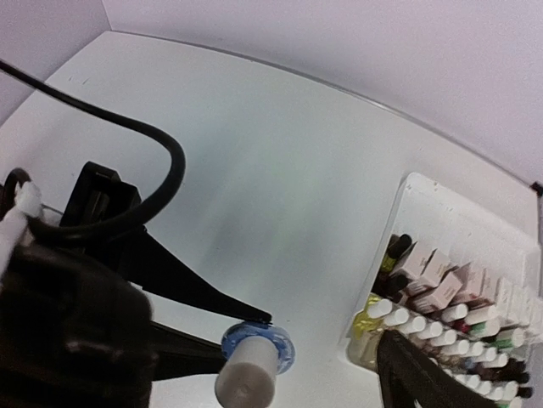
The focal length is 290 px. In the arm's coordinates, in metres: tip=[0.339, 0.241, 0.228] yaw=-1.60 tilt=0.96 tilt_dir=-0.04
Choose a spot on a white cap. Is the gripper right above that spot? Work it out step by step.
White cap: pixel (434, 329)
Spot straight below the gripper: (263, 353)
Gap right in the picture ≈ 0.172 m
Gap up in the picture ≈ 0.004 m
Picture right, in the arm's axes = (cos(yaw), sin(yaw)) = (cos(-1.60), sin(-1.60)) = (-0.029, -1.000)
Picture up, in the arm's axes = (-sin(yaw), cos(yaw)) = (1.000, -0.029)
Move = gap right * picture right + gap up * picture up = 0.172 * (-0.029, -1.000) + 0.004 * (1.000, -0.029) = (-0.001, -0.172) m
Goal = tip + move = (0.339, 0.241) + (-0.001, -0.172) = (0.338, 0.069) m
Length of the move = sqrt((-0.001)^2 + (-0.172)^2) = 0.172 m
Lined up (within 0.02 m)? 0.172 >= 0.02, so no
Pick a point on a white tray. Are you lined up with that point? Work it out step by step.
White tray: pixel (438, 217)
Spot straight below the gripper: (263, 353)
Gap right in the picture ≈ 0.255 m
Gap up in the picture ≈ 0.161 m
Picture right, in the arm's axes = (cos(yaw), sin(yaw)) = (cos(-1.60), sin(-1.60)) = (-0.029, -1.000)
Picture up, in the arm's axes = (-sin(yaw), cos(yaw)) = (1.000, -0.029)
Move = gap right * picture right + gap up * picture up = 0.255 * (-0.029, -1.000) + 0.161 * (1.000, -0.029) = (0.154, -0.260) m
Goal = tip + move = (0.339, 0.241) + (0.154, -0.260) = (0.493, -0.019) m
Length of the move = sqrt(0.154^2 + (-0.260)^2) = 0.302 m
Lined up (within 0.02 m)? 0.302 >= 0.02, so no
